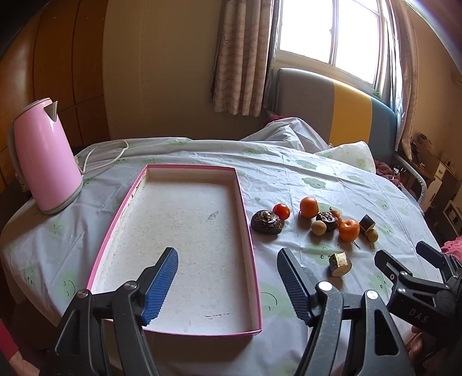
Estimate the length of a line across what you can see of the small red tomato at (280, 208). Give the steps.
Real span ≈ 2.9 cm
Opposite edges: (276, 204), (288, 217)
Apparent span = √((288 - 276)² + (217 - 204)²) = 18 px
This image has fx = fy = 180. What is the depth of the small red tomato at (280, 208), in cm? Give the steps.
Depth = focal length · real span / apparent span = 180 · 2.9 / 18 = 29.0 cm
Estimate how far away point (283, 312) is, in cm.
17.0
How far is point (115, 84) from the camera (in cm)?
106.3
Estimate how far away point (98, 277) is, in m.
0.157
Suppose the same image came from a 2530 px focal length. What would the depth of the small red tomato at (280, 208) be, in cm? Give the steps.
Depth = focal length · real span / apparent span = 2530 · 2.9 / 18 = 407.6 cm
